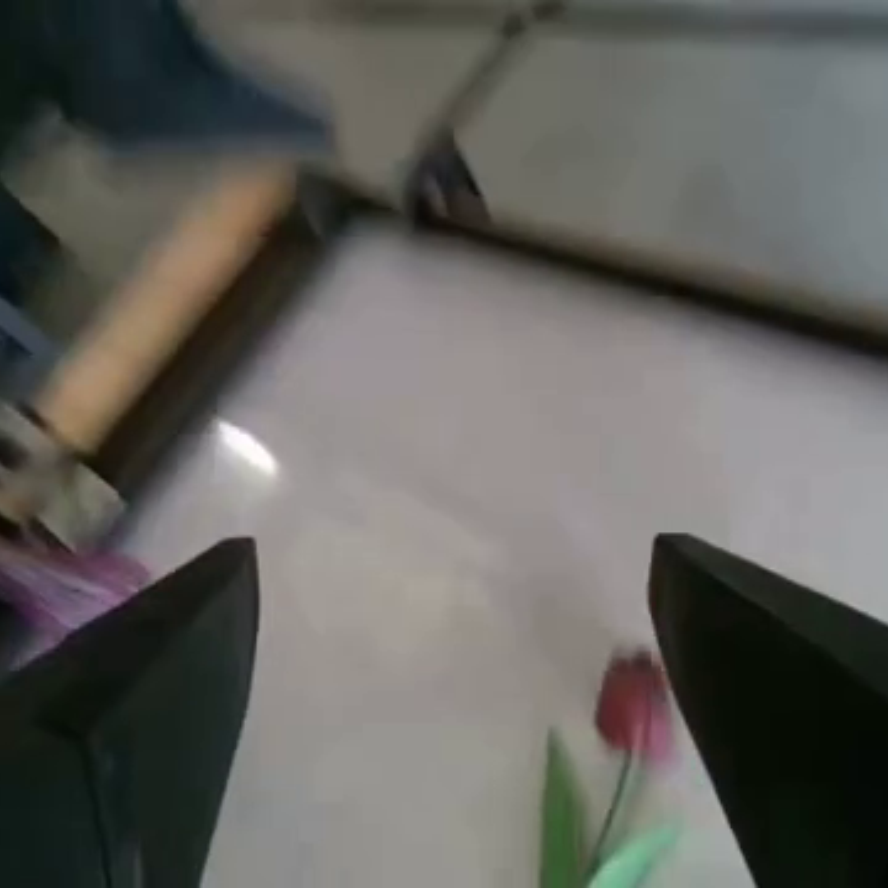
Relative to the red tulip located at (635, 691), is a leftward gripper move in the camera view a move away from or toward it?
away from
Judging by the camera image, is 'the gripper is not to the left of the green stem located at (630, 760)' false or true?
false
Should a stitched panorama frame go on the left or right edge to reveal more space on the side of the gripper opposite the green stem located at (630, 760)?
left
